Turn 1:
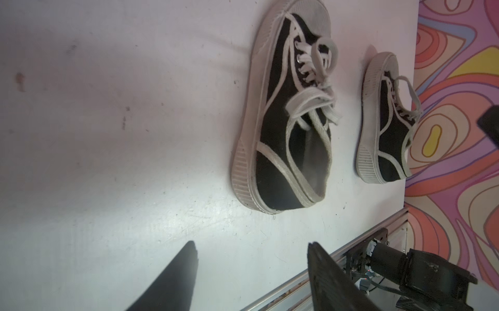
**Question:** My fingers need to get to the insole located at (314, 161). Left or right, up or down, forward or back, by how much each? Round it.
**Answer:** 6 cm to the right, 0 cm up, 9 cm forward

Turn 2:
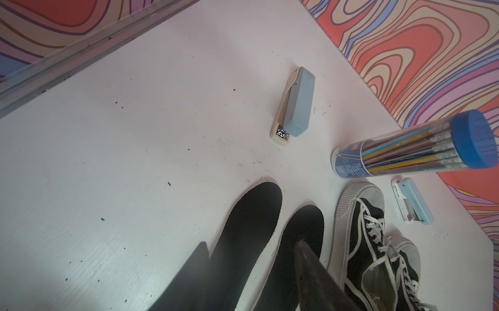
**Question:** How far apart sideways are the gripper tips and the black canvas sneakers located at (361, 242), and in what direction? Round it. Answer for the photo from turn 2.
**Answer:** 20 cm to the right

